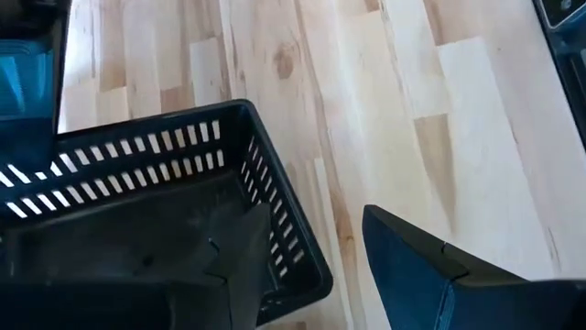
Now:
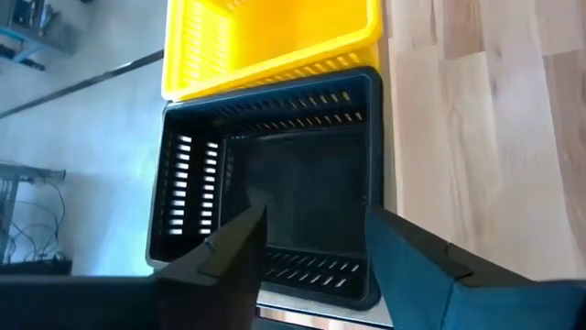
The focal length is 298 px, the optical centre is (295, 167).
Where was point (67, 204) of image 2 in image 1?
out of view
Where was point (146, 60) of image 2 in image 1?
out of view
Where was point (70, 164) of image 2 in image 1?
out of view
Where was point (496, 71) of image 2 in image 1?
[133, 104]
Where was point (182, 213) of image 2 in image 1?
out of view
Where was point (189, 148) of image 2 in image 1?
out of view
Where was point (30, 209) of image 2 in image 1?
out of view
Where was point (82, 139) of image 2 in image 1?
out of view
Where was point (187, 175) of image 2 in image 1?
out of view
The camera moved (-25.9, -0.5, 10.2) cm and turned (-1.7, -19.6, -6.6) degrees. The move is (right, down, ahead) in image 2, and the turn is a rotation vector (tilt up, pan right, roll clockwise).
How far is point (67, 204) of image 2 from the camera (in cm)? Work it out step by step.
In image 1: out of view, so can't triangulate
Estimated depth ~ 226.2 cm
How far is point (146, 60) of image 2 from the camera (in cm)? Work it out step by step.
In image 1: out of view, so can't triangulate
Estimated depth ~ 206.5 cm
